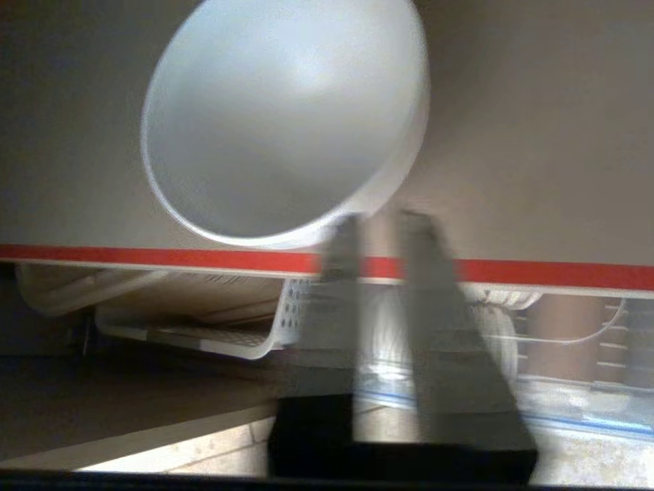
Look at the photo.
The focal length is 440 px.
How far from the dish located at (x=281, y=123) is pixel (x=560, y=411)? Use a full sentence.
The distance separating pixel (x=560, y=411) and the dish located at (x=281, y=123) is roughly 29.3 centimeters.
How far from pixel (x=620, y=251) is pixel (x=116, y=292)? Use a full sentence.
The distance separating pixel (x=116, y=292) and pixel (x=620, y=251) is roughly 38.6 centimeters.
How far from pixel (x=379, y=130) is pixel (x=623, y=459)? Use a full sentence.
The distance separating pixel (x=623, y=459) and pixel (x=379, y=130) is roughly 58.8 centimeters.
How far from pixel (x=546, y=112) is pixel (x=161, y=239)? Use a full sentence.
The distance separating pixel (x=161, y=239) and pixel (x=546, y=112) is roughly 20.6 centimeters.
